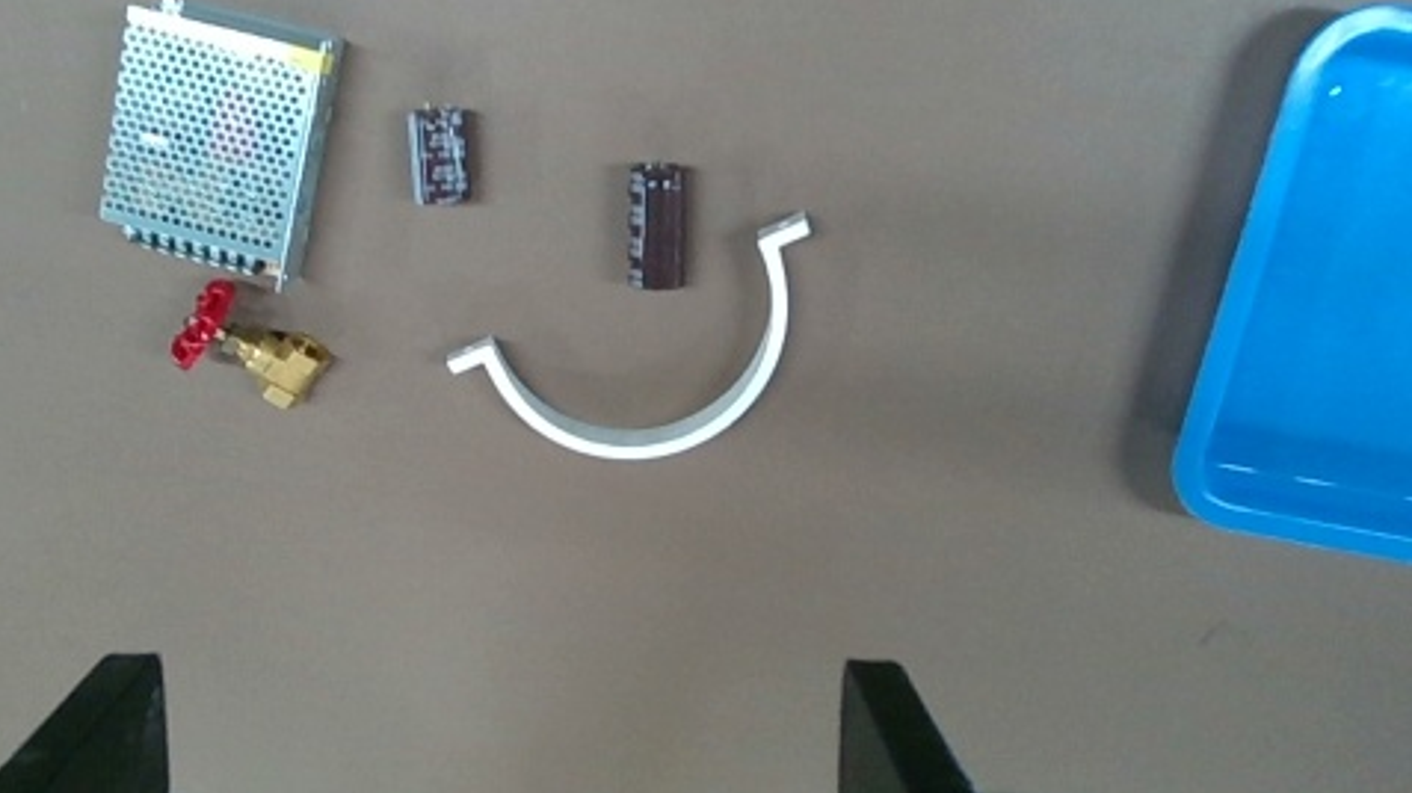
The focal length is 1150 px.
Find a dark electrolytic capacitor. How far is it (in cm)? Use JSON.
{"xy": [661, 193], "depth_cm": 56.9}
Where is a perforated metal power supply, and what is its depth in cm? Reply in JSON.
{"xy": [226, 96], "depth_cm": 56.4}
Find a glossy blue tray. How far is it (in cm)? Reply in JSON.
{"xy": [1351, 400], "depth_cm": 58.8}
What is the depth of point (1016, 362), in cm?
60.0
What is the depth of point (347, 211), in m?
0.610
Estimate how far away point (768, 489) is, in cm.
62.7
